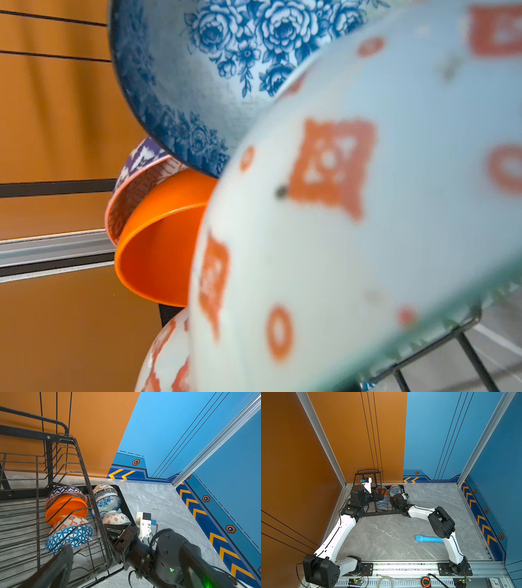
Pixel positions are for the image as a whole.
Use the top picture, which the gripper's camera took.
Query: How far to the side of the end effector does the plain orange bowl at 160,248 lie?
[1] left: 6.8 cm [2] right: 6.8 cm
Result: [1]
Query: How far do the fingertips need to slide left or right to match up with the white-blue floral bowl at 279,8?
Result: Right: 0.2 cm
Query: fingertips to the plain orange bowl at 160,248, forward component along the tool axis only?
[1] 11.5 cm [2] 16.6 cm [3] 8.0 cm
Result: [1]
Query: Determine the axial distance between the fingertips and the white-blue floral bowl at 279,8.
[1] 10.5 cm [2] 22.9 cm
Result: [1]
